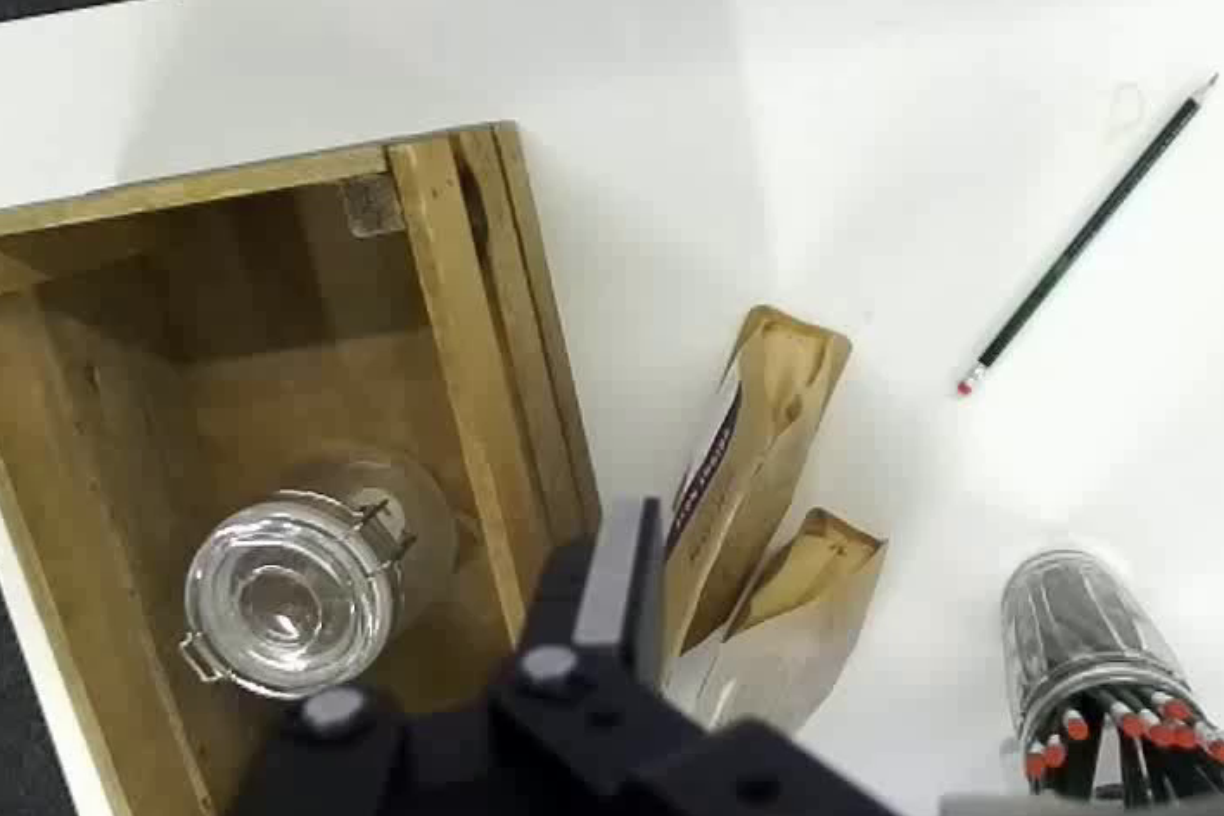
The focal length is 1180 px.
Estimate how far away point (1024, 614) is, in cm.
57.2
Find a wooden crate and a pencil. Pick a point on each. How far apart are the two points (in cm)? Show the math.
Wooden crate: at (206, 327), depth ≈ 62.6 cm
Pencil: at (1190, 106), depth ≈ 54.6 cm
Gap across the image ≈ 50.0 cm
Depth gap = 62.6 − 54.6 = 8.0 cm
Straight-line distance = √(gap across the image² + depth gap²) = √(50.0² + 8.0²) = 50.6 cm
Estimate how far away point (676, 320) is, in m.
0.601
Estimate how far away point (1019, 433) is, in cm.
60.1
